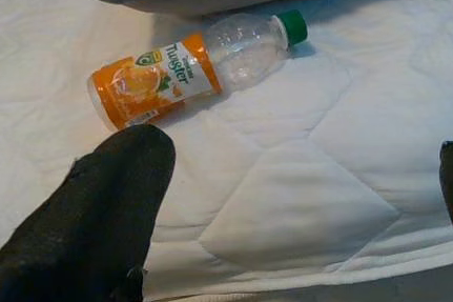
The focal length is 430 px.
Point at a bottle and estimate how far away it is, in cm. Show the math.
Location: (228, 58)
Endpoints: (96, 108), (305, 25)
Span in pixels = √((305 − 96)² + (108 − 25)²) = 225 px
Actual span ≈ 18.6 cm
Distance from the camera = focal length × actual span / span in pixels = 430 × 18.6 / 225 = 35.5 cm
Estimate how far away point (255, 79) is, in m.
0.38
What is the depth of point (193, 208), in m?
0.33
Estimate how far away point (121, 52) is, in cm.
46.3
